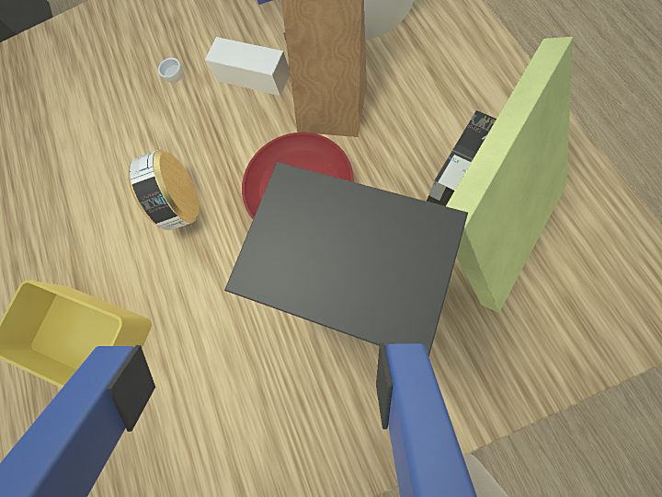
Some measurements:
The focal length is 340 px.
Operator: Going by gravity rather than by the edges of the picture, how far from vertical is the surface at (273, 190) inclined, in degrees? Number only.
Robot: 90
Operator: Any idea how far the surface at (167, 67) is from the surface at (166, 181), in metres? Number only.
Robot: 0.23
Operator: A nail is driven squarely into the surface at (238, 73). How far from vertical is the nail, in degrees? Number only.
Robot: 90
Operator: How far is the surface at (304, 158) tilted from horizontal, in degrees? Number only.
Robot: 0
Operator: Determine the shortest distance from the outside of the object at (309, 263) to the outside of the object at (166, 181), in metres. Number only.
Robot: 0.15
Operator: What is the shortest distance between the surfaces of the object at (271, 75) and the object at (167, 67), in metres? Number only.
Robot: 0.05
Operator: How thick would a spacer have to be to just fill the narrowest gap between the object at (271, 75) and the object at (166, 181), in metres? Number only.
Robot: 0.14
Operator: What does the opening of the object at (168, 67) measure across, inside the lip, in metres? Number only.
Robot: 0.03
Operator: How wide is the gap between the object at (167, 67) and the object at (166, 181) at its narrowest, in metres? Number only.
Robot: 0.14
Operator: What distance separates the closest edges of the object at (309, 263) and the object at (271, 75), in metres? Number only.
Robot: 0.21
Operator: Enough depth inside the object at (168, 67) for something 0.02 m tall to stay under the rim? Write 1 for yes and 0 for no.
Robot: 0
